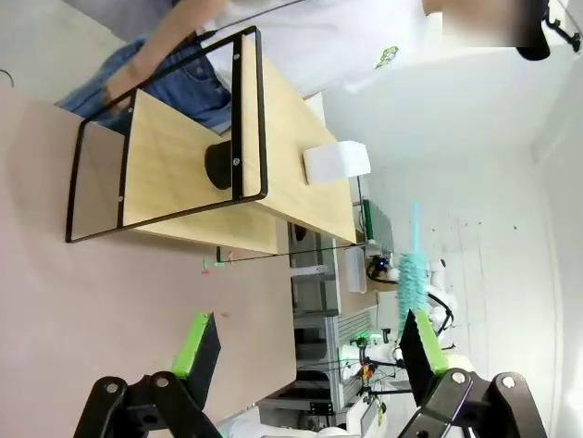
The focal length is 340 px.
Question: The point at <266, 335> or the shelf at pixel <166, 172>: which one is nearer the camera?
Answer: shelf at pixel <166, 172>

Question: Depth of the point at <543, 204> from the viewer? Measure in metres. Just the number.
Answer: 2.839

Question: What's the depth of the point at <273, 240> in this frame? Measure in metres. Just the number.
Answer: 0.728

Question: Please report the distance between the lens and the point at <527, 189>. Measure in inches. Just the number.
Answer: 116.3

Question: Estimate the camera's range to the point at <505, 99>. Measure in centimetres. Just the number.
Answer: 224.6

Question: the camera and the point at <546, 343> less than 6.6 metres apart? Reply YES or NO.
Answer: YES

